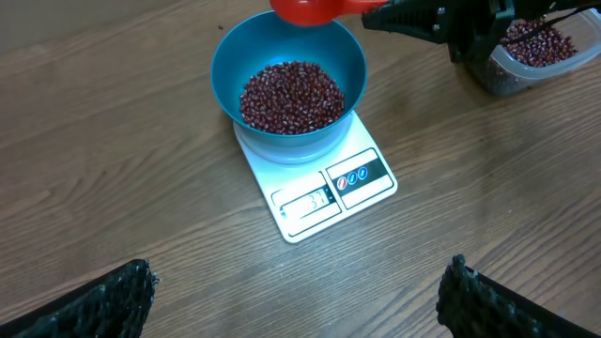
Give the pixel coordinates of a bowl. (230, 65)
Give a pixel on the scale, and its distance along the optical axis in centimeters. (319, 192), 36.1cm
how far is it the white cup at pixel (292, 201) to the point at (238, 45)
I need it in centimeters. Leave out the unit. No white cup in this image
